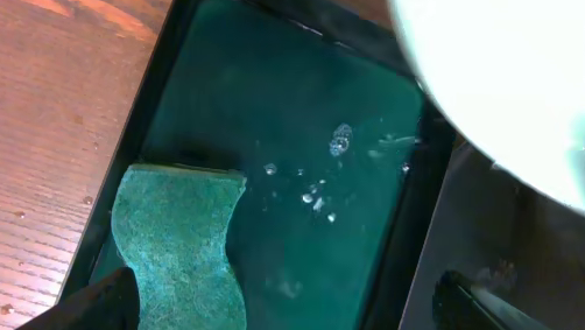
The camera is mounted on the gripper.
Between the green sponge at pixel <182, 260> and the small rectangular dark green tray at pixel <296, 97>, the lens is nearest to the green sponge.
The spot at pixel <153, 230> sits 8.0 inches from the camera.
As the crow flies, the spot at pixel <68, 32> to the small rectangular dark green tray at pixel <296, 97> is 5.7 inches.
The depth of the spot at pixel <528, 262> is 12.0 inches.
